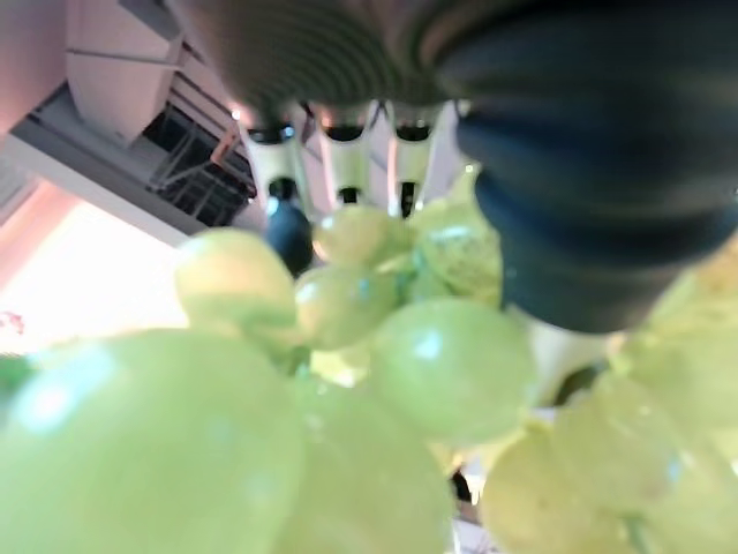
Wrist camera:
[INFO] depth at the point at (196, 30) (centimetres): 7.1
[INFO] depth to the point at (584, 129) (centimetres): 4.5
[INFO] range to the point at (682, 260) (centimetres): 5.0
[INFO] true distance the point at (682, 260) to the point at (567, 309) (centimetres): 1.7
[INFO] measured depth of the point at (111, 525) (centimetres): 4.7
